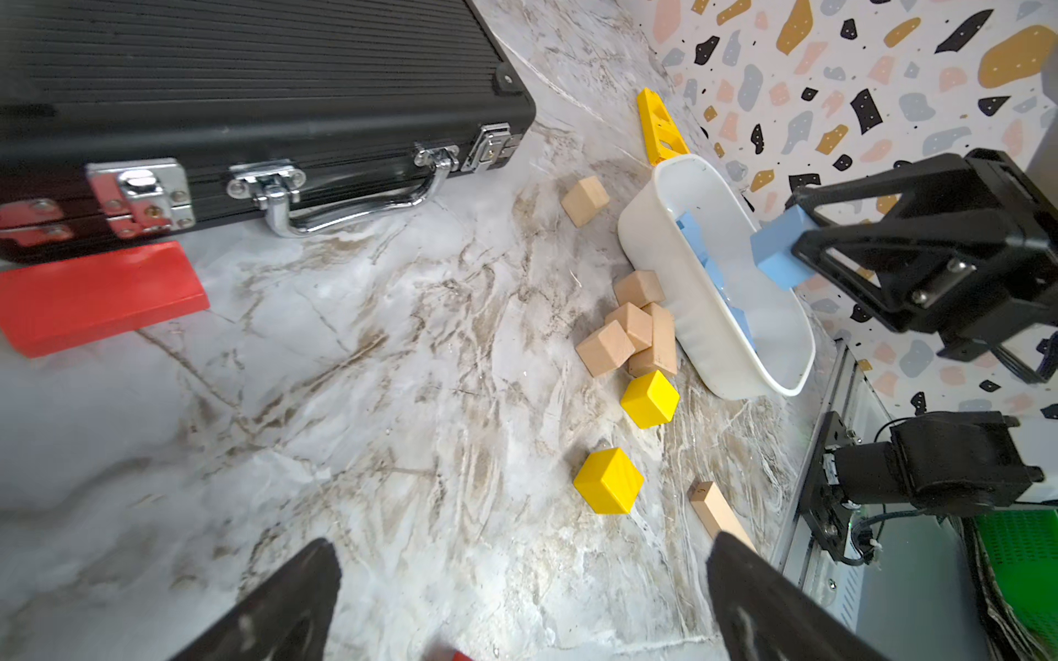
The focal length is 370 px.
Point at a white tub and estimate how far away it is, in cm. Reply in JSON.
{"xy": [740, 373], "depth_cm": 34.5}
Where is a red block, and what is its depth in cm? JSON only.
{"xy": [123, 299], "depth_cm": 15.8}
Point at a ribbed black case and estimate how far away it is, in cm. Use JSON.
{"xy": [332, 86], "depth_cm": 19.2}
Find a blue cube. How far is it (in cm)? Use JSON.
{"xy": [773, 242], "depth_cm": 23.2}
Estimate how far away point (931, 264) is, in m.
0.19
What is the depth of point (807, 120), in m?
0.59
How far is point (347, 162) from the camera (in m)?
0.20
